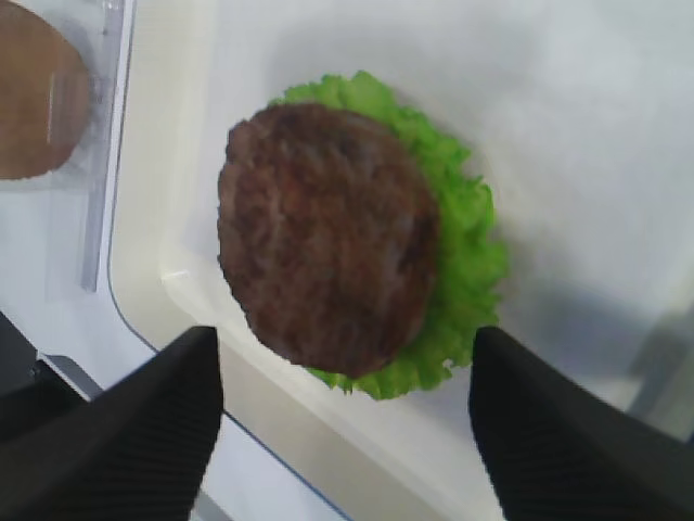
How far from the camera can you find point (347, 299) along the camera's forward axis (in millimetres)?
166

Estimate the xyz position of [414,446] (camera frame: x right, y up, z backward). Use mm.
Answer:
(26, -81, -212)

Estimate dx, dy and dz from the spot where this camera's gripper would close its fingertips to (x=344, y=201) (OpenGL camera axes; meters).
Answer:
(-0.001, 0.038, -0.037)

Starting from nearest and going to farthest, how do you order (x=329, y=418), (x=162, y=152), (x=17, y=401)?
(x=329, y=418), (x=162, y=152), (x=17, y=401)

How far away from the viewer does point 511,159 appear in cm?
16.9

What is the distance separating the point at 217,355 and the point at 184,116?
0.172 metres

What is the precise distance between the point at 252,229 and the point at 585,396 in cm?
12.7

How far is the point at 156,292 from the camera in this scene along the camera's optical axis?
0.962ft

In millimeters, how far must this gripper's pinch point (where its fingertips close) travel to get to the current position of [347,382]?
80

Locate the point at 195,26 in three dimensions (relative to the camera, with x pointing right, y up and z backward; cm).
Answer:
(-7.0, 9.8, -24.1)

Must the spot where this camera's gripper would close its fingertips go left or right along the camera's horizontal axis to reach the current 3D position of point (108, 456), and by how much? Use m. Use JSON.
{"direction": "left", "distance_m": 0.031}

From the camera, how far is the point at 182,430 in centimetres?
9.7

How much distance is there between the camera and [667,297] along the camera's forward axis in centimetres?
15.0

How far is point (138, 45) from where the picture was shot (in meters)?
0.237

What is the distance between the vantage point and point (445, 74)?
176 mm

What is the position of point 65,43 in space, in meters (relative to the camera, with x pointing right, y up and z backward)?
(-0.149, 0.105, -0.279)

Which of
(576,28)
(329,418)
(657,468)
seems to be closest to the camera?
(657,468)

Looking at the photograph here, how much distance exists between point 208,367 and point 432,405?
4.58 inches

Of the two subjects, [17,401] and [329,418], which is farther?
[17,401]

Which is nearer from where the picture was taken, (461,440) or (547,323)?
(547,323)

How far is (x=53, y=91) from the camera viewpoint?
0.910 feet

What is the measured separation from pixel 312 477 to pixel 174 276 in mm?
131

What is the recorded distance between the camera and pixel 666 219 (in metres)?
0.147

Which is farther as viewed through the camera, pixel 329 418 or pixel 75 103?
pixel 75 103

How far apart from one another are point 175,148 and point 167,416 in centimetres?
20.0

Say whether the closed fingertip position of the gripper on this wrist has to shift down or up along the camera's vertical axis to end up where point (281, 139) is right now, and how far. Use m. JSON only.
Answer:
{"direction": "up", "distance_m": 0.059}

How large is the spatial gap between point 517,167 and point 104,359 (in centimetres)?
30.8
